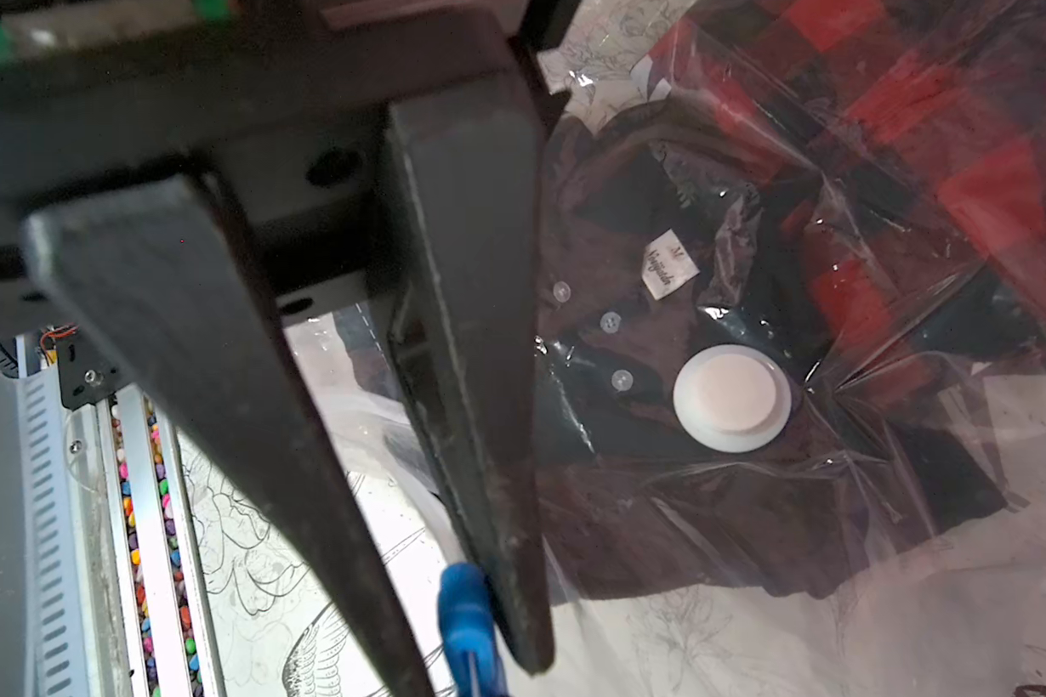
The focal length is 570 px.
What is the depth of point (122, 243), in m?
0.062
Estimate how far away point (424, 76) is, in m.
0.072
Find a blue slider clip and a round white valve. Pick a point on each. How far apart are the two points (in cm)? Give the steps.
Blue slider clip: at (465, 614), depth ≈ 9.1 cm
Round white valve: at (727, 397), depth ≈ 32.8 cm
Gap across the image ≈ 14.9 cm
Depth gap = 32.8 - 9.1 = 23.7 cm
Total distance = √(gap across the image² + depth gap²) = √(14.9² + 23.7²) = 28.0 cm
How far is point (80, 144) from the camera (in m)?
0.061
